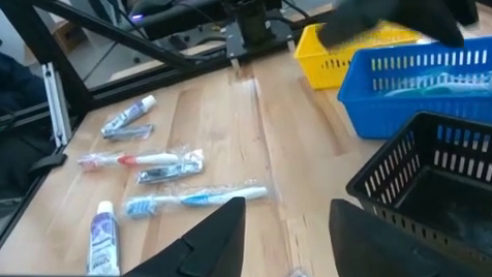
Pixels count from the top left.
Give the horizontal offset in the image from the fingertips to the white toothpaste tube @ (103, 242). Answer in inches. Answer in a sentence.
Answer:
Compared with the fingertips, the white toothpaste tube @ (103, 242) sits off to the side by 6.5 in left.
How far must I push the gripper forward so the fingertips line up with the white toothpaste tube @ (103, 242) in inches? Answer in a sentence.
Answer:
The axial distance from the jaws to the white toothpaste tube @ (103, 242) is 7.1 in.
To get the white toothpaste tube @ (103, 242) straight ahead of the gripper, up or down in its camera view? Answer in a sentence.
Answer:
From the wrist cam's viewpoint, getting the tool on the white toothpaste tube @ (103, 242) means going down.
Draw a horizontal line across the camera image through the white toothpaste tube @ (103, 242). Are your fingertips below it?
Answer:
No.
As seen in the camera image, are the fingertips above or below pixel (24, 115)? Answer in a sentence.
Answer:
In the camera image, the fingertips are below pixel (24, 115).
